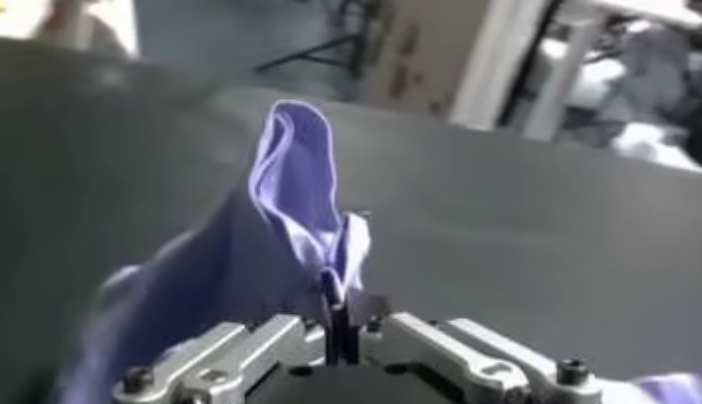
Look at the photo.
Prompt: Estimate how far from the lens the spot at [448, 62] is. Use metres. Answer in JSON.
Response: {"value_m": 1.527}

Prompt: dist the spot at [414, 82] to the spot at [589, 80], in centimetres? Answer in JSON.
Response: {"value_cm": 160.4}

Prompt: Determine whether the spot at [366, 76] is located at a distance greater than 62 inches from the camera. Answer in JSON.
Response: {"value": true}

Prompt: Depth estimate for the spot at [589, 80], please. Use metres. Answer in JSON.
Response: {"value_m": 2.995}

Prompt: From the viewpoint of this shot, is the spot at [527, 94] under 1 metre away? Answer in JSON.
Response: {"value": false}

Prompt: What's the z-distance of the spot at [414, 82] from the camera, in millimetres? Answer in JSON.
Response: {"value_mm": 1699}

